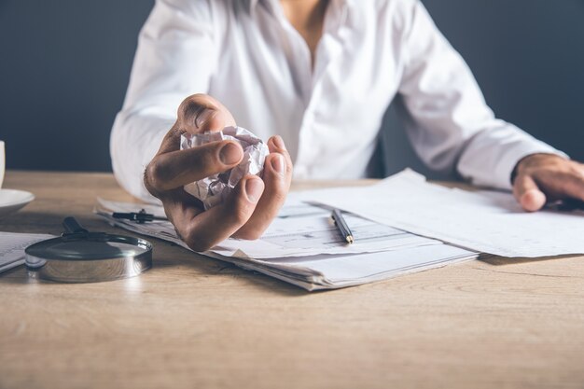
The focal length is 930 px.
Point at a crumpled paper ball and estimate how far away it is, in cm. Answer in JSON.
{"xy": [232, 175], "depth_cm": 68.8}
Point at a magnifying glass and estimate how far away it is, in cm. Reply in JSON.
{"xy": [88, 256], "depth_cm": 64.0}
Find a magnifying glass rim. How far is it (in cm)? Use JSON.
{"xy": [85, 238], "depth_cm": 67.6}
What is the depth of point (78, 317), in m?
0.581
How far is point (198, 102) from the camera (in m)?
0.708
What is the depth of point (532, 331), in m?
0.581
